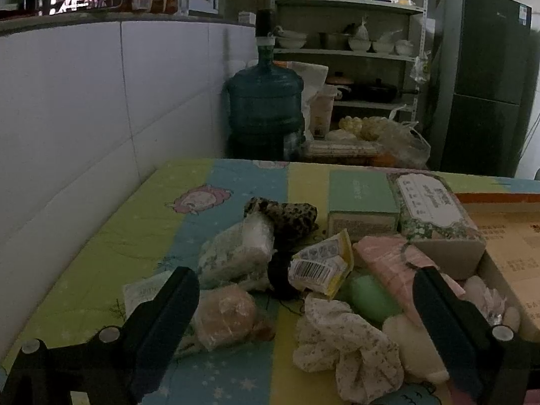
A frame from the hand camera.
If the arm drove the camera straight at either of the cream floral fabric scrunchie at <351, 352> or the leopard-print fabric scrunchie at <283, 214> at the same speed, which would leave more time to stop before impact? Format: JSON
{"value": "the leopard-print fabric scrunchie"}
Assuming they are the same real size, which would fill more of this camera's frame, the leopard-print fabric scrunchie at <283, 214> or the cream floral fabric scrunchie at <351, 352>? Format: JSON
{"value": "the cream floral fabric scrunchie"}
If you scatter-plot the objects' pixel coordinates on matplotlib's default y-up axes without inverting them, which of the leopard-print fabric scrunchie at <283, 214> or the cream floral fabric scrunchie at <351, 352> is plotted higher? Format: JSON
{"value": "the cream floral fabric scrunchie"}
